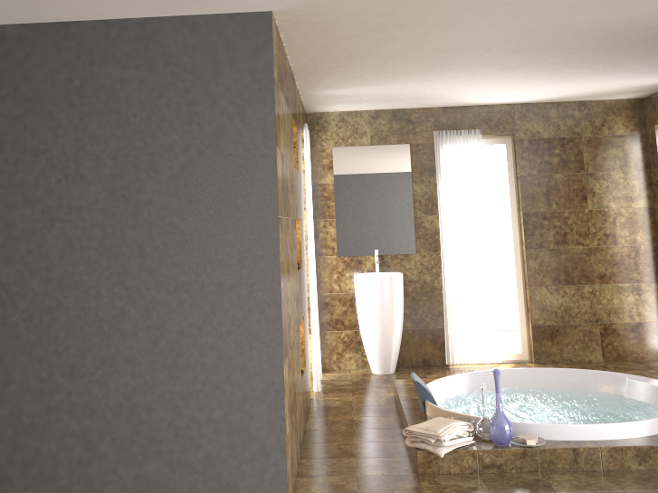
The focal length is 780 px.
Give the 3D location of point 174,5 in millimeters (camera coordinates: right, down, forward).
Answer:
(-778, -1198, 3769)

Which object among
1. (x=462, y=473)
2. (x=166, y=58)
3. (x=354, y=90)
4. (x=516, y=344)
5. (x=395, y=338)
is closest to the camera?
(x=166, y=58)

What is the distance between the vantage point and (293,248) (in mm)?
5069

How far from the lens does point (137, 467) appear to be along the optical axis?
4023 mm

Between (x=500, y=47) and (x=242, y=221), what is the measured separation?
226 cm

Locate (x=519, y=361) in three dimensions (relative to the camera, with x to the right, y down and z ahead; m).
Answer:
(1.82, 1.07, 7.93)

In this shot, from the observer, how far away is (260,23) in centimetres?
395

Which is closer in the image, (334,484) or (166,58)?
(166,58)

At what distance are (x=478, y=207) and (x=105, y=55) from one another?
4.63m

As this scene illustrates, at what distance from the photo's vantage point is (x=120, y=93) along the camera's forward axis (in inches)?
156

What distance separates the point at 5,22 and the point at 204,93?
3.69 ft

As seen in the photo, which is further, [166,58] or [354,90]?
[354,90]

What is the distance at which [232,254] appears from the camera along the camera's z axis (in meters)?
3.99

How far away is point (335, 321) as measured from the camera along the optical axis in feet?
25.7

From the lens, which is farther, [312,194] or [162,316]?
[312,194]

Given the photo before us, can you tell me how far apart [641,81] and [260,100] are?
13.7 feet

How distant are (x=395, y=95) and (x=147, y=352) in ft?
12.3

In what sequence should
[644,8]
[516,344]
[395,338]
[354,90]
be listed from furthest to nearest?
[516,344], [395,338], [354,90], [644,8]

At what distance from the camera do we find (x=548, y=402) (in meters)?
5.88

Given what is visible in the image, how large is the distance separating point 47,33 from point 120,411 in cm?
196

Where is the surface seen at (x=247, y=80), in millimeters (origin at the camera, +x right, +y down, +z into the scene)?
(-420, -854, 3957)

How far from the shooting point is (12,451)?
13.2ft

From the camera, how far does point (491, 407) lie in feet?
18.8
